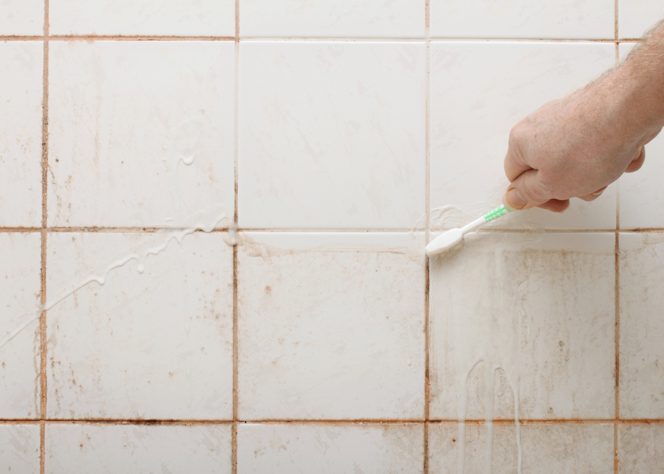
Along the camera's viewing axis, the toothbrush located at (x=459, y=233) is 14.2 inches out.
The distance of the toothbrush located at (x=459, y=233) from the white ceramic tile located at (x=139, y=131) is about 10.6 inches.
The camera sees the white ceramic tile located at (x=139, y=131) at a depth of 14.6 inches.
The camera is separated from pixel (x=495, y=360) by 14.5 inches.
